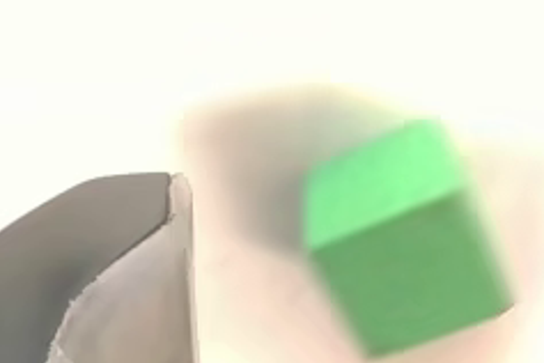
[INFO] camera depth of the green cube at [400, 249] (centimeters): 22
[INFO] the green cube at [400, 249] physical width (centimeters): 4
